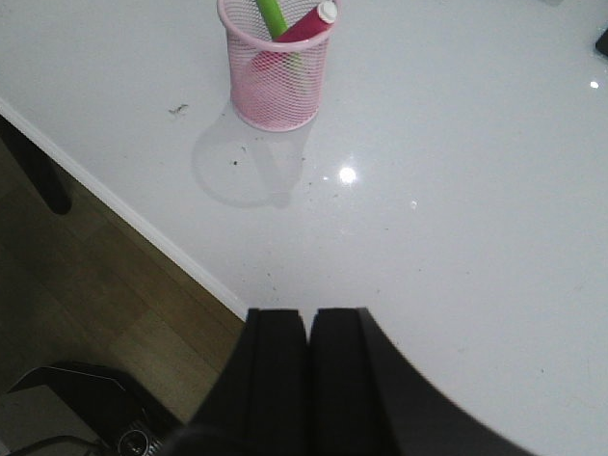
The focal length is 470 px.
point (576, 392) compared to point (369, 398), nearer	point (369, 398)
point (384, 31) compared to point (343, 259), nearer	point (343, 259)
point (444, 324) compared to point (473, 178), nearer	point (444, 324)
